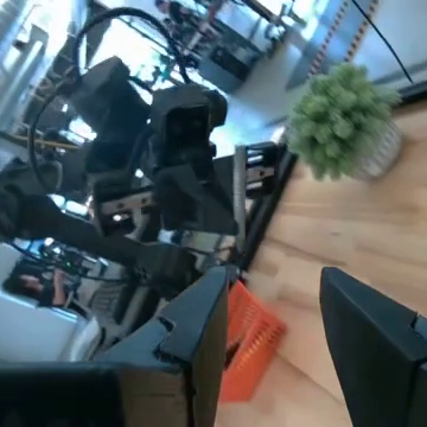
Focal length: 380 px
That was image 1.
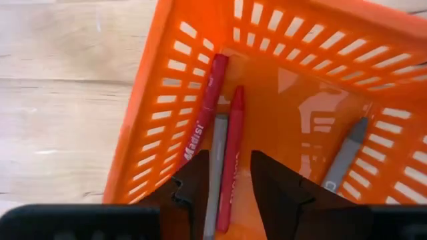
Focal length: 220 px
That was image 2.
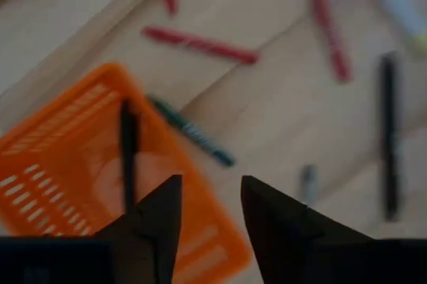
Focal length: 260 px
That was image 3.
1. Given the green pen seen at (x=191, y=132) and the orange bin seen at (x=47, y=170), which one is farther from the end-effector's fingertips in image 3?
The orange bin
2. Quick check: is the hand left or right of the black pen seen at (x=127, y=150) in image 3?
Right
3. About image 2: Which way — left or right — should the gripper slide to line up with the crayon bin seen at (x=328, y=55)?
Right
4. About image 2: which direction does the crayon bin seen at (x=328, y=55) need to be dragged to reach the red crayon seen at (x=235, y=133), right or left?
Left
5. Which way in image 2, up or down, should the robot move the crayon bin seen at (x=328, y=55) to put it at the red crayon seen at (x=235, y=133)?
Down
